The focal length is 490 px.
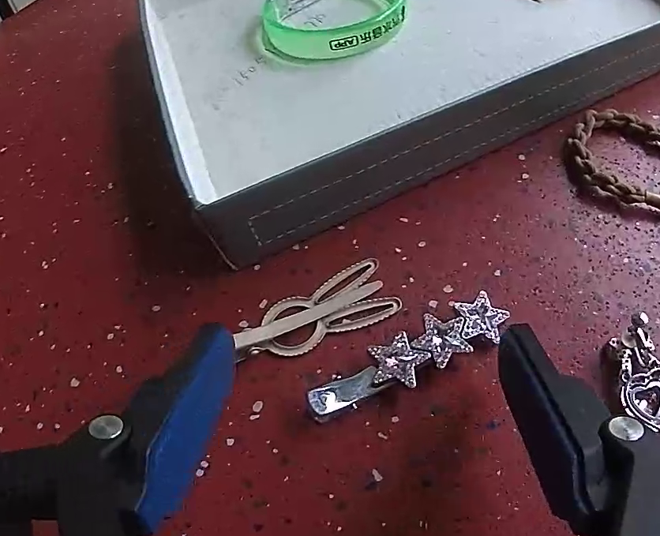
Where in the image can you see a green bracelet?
(333, 16)

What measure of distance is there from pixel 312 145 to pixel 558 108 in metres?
0.10

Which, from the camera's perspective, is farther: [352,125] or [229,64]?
[229,64]

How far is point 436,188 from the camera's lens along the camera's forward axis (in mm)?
168

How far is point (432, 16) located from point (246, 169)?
4.87 inches

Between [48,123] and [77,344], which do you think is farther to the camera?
[48,123]

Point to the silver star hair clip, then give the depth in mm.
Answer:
(408, 364), 131 mm

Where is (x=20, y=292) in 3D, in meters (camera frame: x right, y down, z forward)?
(-0.135, 0.015, 0.182)

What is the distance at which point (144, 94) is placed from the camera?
23.3cm

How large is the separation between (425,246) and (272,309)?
54 mm

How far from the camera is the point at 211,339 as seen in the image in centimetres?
11.1

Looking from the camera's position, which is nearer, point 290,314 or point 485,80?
point 290,314

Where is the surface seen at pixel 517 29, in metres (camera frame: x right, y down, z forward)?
(0.090, -0.114, 0.202)

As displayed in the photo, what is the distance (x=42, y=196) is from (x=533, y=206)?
0.22 m

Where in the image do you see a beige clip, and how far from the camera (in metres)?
(321, 316), 0.149 metres

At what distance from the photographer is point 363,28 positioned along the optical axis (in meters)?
0.20

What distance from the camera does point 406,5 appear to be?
22.4 cm

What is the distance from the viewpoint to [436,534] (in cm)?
11.4

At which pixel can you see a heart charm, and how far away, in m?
(645, 380), 0.117 m

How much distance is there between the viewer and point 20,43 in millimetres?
313

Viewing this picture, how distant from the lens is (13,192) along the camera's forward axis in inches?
8.50

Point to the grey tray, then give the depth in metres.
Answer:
(440, 155), 0.157 metres
